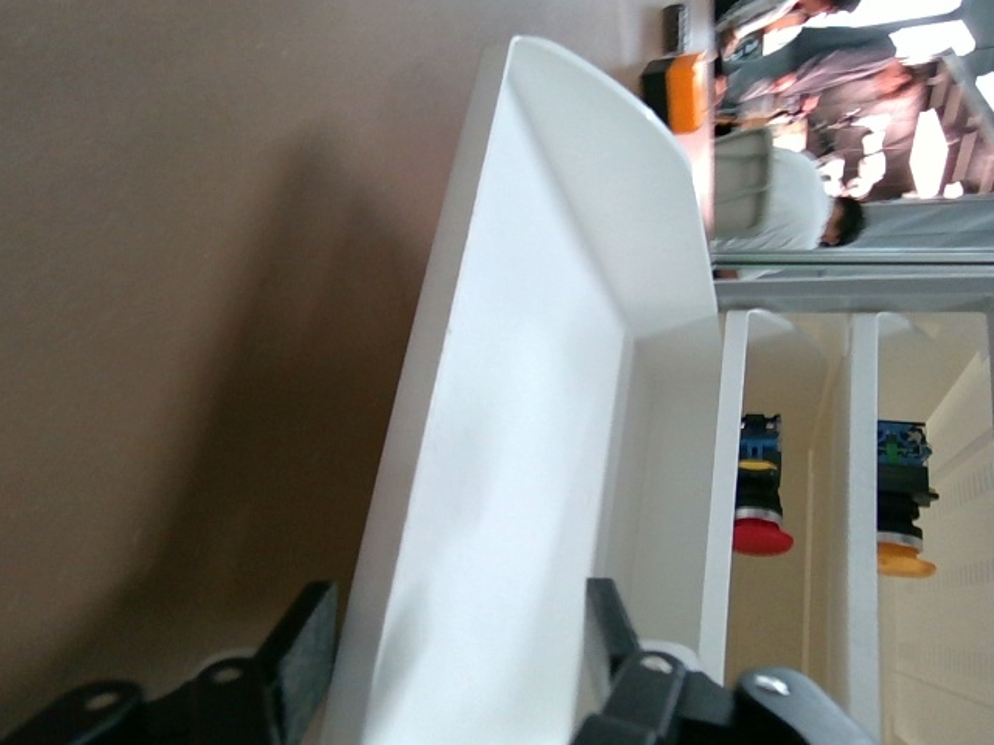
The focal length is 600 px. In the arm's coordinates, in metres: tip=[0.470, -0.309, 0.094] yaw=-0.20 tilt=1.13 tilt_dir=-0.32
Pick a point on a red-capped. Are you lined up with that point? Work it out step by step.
Red-capped: at (761, 489)
Where the gripper would land, going straight down: (208, 540)
Offset right in the picture: about 0.220 m
Offset up in the picture: about -0.037 m, after correcting for the viewing angle (in raw pixels, the point is above the landing spot)
Picture right, in the arm's axes = (cos(yaw), sin(yaw)) = (cos(-0.20), sin(-0.20)) = (0.980, -0.199)
Picture up, in the arm's axes = (-sin(yaw), cos(yaw)) = (0.199, 0.980)
Move = offset right * picture right + offset up * picture up = 0.220 * (0.980, -0.199) + (-0.037) * (0.199, 0.980) = (0.208, -0.080) m
New position = tip + move = (0.470, -0.309) + (0.208, -0.080) = (0.678, -0.389) m
Distance to move = sqrt(0.208^2 + (-0.080)^2) = 0.223 m
Lined up (within 0.02 m)? 0.223 >= 0.02, so no
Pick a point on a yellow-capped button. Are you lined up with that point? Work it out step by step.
Yellow-capped button: at (904, 506)
Where the gripper would land, going straight down: (208, 540)
Offset right in the picture: about 0.223 m
Offset up in the picture: about -0.037 m, after correcting for the viewing angle (in raw pixels, the point is above the landing spot)
Picture right, in the arm's axes = (cos(yaw), sin(yaw)) = (cos(-0.20), sin(-0.20)) = (0.980, -0.199)
Picture up, in the arm's axes = (-sin(yaw), cos(yaw)) = (0.199, 0.980)
Move = offset right * picture right + offset up * picture up = 0.223 * (0.980, -0.199) + (-0.037) * (0.199, 0.980) = (0.211, -0.081) m
New position = tip + move = (0.470, -0.309) + (0.211, -0.081) = (0.681, -0.390) m
Distance to move = sqrt(0.211^2 + (-0.081)^2) = 0.226 m
Lined up (within 0.02 m)? 0.226 >= 0.02, so no
